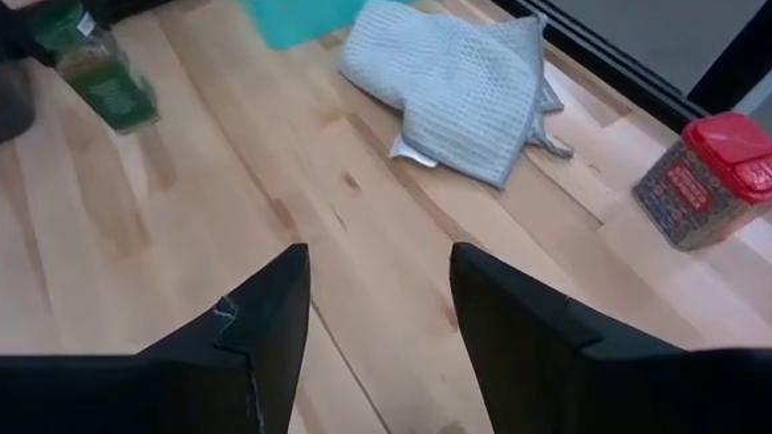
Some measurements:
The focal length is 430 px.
If the gripper's shell got scuffed by the red lid, which side, left or right in the camera's view, would the scuff least likely be on?
1) right
2) left
2) left

Suppose the arm on whichever side of the frame is closer handles the red boxy container near x=703, y=193. Is that the right-side arm?
1) yes
2) no
1) yes

If the gripper slid straight sideways into the red lid, which side of the red lid, as the camera sees it, would not take the hit, left or right?
1) left
2) right
2) right

